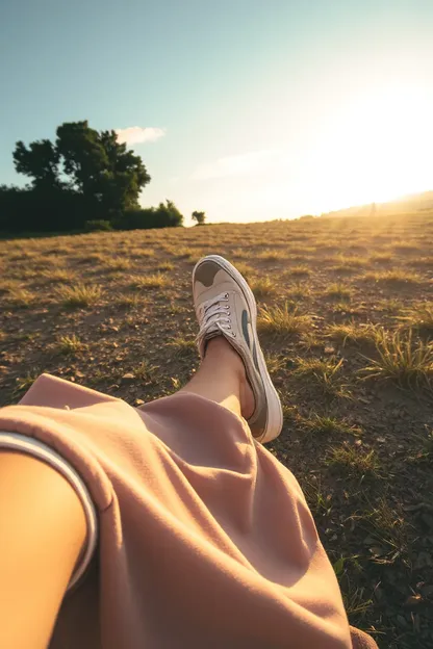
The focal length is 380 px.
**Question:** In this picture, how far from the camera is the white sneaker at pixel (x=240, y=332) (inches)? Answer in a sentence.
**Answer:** The white sneaker at pixel (x=240, y=332) has a depth from the camera of 21.1in.

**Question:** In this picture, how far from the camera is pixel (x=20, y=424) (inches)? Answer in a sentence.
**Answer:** Pixel (x=20, y=424) has a depth from the camera of 7.9in.

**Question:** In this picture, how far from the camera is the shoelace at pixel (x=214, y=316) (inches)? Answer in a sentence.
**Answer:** The shoelace at pixel (x=214, y=316) has a depth from the camera of 22.4in.

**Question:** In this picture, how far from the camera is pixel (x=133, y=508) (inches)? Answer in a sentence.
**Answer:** Pixel (x=133, y=508) has a depth from the camera of 8.2in.

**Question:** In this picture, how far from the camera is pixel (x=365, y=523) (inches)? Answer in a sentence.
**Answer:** Pixel (x=365, y=523) has a depth from the camera of 12.7in.

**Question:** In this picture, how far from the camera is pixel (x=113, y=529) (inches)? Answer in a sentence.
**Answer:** Pixel (x=113, y=529) has a depth from the camera of 7.9in.

